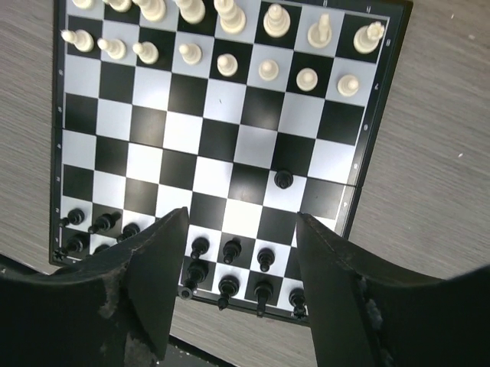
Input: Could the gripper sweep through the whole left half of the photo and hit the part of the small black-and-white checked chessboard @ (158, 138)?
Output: Yes.
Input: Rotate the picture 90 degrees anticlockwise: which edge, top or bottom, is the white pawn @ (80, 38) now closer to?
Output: Bottom.
